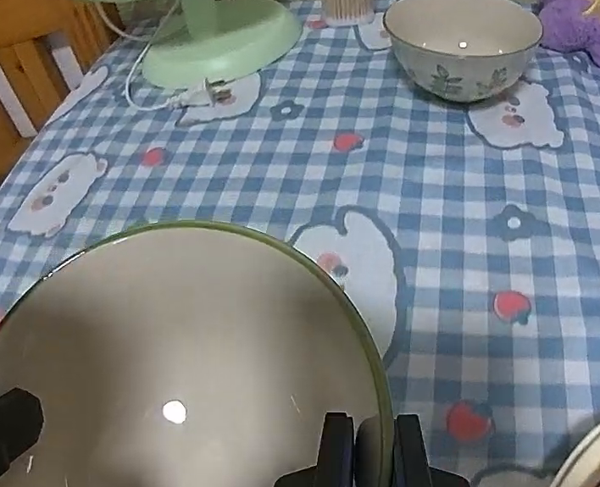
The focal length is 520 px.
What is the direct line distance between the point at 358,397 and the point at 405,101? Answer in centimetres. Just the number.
35.0
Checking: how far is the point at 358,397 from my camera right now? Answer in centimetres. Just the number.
12.0
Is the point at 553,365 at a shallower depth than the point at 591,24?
Yep
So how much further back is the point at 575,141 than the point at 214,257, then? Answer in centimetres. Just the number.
21.0
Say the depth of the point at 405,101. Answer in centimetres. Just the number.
42.4
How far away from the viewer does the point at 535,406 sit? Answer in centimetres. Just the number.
24.4
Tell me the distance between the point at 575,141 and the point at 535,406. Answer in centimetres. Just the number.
22.6
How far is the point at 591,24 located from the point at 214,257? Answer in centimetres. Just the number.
43.7
